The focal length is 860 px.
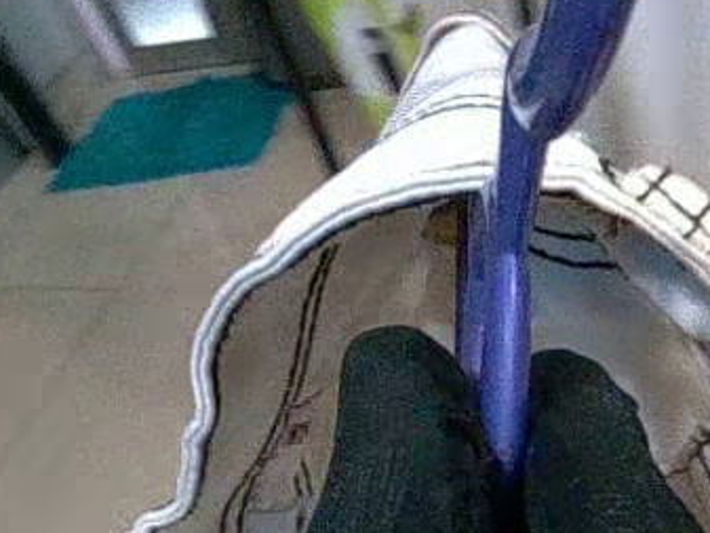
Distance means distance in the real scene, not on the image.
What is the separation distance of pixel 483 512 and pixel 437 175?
0.152 feet

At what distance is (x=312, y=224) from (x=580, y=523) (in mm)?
48

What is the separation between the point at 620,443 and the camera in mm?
71

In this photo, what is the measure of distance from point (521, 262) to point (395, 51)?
693 mm

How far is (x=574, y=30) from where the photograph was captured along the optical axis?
6.2 centimetres

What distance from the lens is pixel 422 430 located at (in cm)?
7.1

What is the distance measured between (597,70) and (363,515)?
39 millimetres

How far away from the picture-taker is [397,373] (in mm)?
78

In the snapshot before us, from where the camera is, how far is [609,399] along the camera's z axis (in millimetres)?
77

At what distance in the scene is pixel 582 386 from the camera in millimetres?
79

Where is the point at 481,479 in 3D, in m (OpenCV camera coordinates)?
(0.011, 0.018, 0.069)

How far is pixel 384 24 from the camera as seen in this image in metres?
0.729

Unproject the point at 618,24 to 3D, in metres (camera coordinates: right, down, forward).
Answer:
(0.020, -0.018, 0.063)

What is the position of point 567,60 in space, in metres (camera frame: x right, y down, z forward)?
(0.016, -0.016, 0.063)

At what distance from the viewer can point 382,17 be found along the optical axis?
72.4 cm

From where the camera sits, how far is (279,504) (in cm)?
13.4
